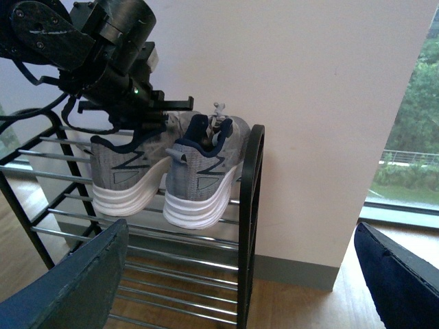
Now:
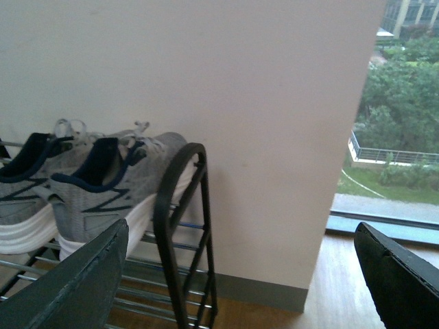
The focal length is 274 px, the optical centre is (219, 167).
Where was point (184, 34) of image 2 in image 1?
[185, 34]
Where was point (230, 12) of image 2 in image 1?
[230, 12]
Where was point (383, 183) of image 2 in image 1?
[381, 182]
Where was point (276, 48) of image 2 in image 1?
[276, 48]
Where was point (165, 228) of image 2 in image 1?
moved
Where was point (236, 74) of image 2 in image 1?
[236, 73]
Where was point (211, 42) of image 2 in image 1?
[212, 42]
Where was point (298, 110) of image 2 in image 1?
[298, 109]
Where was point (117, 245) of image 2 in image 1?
on the gripper
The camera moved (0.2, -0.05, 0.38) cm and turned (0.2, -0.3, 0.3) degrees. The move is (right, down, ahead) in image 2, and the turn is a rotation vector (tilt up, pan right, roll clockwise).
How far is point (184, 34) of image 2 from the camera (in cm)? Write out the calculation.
Match in image 1: (185, 34)
Lens distortion: small
With the camera's turn undone = (185, 34) rotated by (-0.2, 0.3, -0.3) degrees = (186, 35)
Shift in x = 186 - 184 = 2 px, too small to triangulate
Estimated depth ≈ 48.1 cm
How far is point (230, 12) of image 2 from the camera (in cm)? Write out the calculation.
Match in image 1: (230, 12)
Lens distortion: small
With the camera's turn undone = (230, 12) rotated by (-0.2, 0.3, -0.3) degrees = (231, 13)
Shift in x = 231 - 230 = 1 px, too small to triangulate
Estimated depth ≈ 44.8 cm
